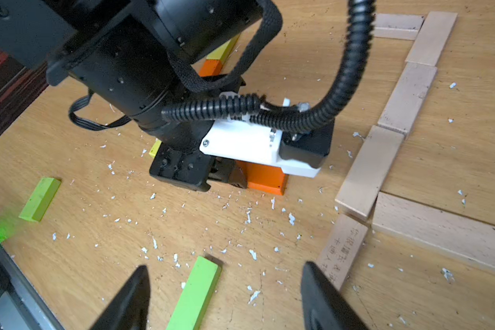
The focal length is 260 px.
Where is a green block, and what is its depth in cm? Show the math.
Location: (193, 305)
Edge pixels: (178, 301), (205, 312)
Size in pixels = √((205 − 178)² + (312 − 301)²) = 29 px
Actual size ≈ 2.7 cm
Depth = focal length × actual size ÷ size in pixels = 260 × 2.7 ÷ 29 = 24.2 cm
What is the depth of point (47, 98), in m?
0.586
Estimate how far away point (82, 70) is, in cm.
14.7
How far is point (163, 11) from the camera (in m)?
0.135
